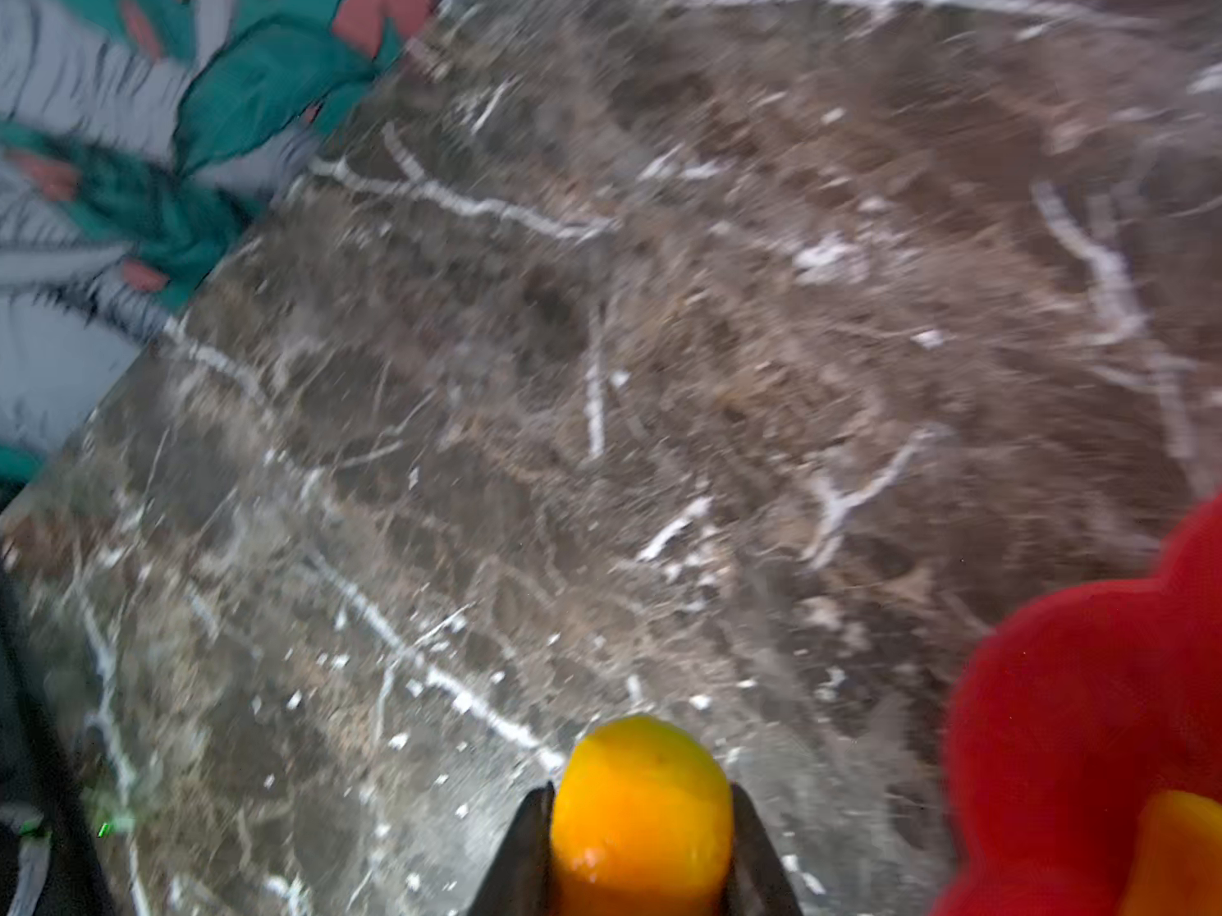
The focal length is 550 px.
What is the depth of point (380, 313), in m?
0.35
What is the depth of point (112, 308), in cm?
44.3
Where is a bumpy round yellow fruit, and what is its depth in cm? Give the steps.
Position in the image: (643, 809)
Opposite edges: (550, 842), (729, 858)
Apparent size = √((729 - 550)² + (858 - 842)²) = 180 px
True size ≈ 2.4 cm
Depth = focal length · true size / apparent size = 550 · 2.4 / 180 = 7.3 cm
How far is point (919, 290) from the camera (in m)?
0.25
